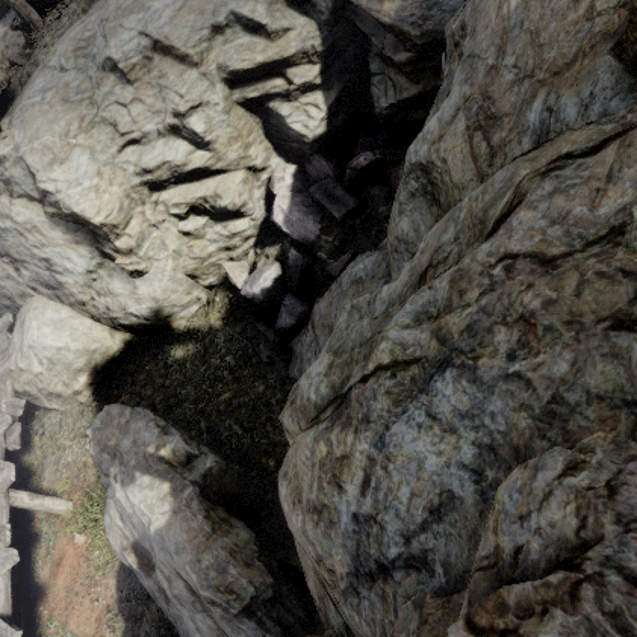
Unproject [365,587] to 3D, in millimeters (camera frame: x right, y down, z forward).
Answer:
(265, 1583, 2737)

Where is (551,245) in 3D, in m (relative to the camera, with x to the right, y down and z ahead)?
(1.23, -0.37, 2.82)

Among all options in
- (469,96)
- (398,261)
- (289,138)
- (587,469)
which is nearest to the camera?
(587,469)

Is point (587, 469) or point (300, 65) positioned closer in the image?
point (587, 469)

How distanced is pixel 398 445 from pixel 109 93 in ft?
36.6

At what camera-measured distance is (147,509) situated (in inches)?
287

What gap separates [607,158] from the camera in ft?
9.62

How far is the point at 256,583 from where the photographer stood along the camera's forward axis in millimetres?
6037

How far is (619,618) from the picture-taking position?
1.23 metres

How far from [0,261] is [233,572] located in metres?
12.4

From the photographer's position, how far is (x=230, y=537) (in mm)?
6613

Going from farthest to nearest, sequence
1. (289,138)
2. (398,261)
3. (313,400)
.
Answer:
(289,138), (398,261), (313,400)

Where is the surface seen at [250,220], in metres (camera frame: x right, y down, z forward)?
(-1.72, -2.33, 11.89)

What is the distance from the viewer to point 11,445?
495 inches

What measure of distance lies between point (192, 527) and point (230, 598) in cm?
122

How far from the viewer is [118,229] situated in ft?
37.3

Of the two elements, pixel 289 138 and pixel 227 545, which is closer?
pixel 227 545

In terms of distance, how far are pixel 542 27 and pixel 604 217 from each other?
9.45 ft

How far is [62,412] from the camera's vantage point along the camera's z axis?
1448cm

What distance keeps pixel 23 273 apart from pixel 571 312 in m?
15.2

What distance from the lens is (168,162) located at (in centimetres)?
1085

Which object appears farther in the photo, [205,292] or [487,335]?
[205,292]

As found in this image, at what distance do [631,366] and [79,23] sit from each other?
1374cm
